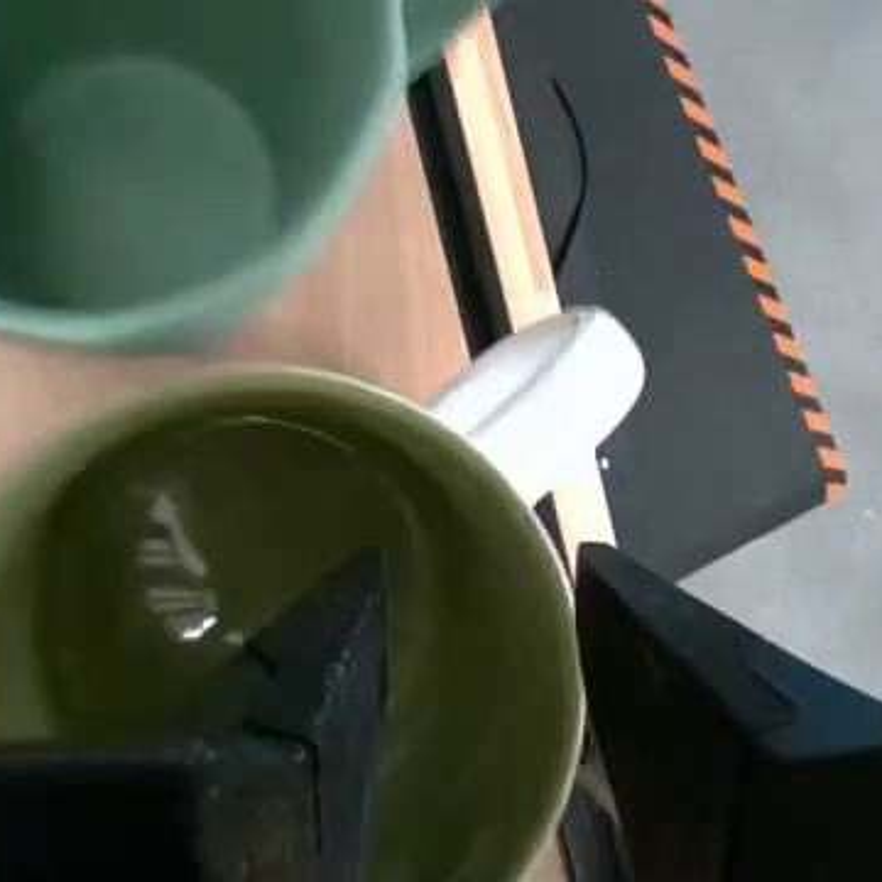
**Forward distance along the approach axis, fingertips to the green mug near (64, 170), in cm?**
approximately 9.8 cm

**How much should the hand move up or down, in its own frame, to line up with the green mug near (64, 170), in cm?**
up 5.1 cm

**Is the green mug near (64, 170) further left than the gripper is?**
yes

